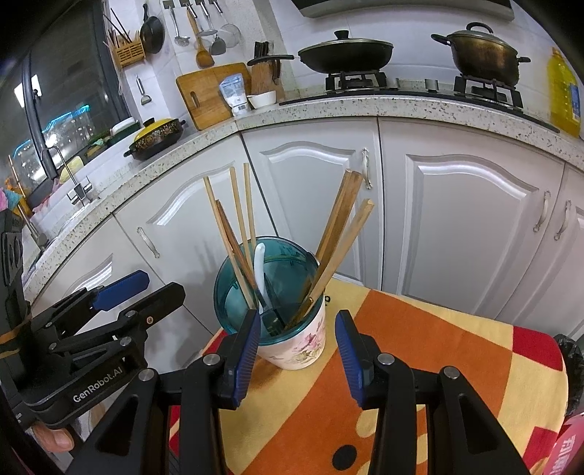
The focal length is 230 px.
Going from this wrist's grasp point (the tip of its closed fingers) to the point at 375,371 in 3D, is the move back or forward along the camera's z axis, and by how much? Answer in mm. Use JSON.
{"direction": "back", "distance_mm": 56}

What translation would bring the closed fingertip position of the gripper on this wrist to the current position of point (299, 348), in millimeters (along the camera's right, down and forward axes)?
(5, 56, 96)

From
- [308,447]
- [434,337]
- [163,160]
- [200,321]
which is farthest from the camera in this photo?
[200,321]

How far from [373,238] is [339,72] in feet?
1.839

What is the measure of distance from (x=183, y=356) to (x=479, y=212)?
1.001 metres

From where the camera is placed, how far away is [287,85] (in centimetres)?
87.0

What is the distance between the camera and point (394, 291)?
74.8cm

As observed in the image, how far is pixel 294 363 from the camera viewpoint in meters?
0.256

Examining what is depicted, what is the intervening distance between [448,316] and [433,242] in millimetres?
310

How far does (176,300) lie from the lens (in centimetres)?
14.3

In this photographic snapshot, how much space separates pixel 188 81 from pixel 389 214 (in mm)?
920

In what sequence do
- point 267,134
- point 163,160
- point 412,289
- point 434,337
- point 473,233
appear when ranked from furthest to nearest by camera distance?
point 412,289 → point 267,134 → point 163,160 → point 473,233 → point 434,337

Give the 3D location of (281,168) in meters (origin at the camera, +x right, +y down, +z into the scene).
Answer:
(-0.039, -0.287, 0.668)

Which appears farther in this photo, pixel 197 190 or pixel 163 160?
pixel 197 190

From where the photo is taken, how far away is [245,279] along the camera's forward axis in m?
0.274

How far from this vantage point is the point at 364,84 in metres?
0.554

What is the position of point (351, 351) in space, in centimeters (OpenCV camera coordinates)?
(2.4, 3.8, 8.5)

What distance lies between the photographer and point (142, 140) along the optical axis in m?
0.644

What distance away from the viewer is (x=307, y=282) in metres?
0.248

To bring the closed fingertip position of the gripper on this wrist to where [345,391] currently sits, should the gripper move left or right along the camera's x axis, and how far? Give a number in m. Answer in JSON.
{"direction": "right", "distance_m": 0.063}

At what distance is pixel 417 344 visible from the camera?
0.259 meters

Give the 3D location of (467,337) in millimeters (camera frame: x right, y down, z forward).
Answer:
(246, 110, 235)

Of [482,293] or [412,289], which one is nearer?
[482,293]

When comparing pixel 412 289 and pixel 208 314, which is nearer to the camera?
pixel 412 289

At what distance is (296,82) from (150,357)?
54.48 inches

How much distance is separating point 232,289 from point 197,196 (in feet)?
1.519

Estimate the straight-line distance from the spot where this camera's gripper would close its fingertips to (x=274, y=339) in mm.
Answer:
81
